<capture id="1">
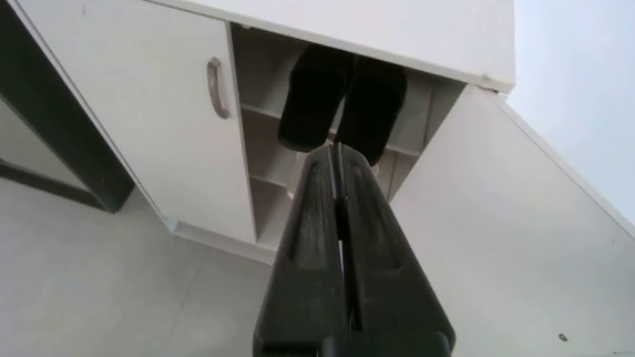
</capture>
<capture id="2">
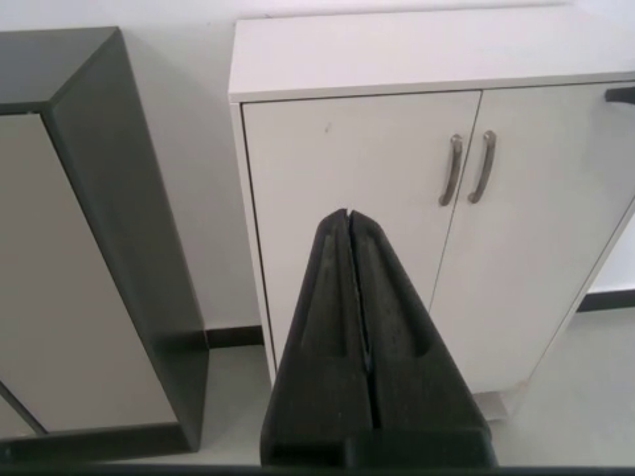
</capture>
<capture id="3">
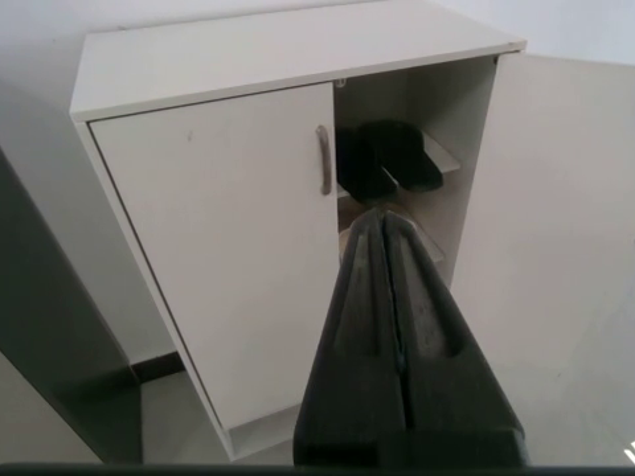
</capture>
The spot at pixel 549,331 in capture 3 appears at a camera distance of 77.2 cm.
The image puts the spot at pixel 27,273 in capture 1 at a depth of 100.6 cm.
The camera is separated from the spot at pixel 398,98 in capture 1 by 57.4 cm.
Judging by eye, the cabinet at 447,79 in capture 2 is 45.0 cm from the camera.
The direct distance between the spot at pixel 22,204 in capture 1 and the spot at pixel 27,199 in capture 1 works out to 2.2 cm.
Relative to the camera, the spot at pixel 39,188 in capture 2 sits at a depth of 46.9 cm.
